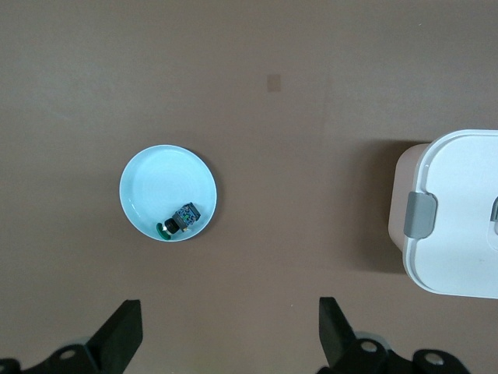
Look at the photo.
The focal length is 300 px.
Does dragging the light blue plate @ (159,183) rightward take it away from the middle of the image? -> No
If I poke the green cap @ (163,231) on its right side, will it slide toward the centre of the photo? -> No
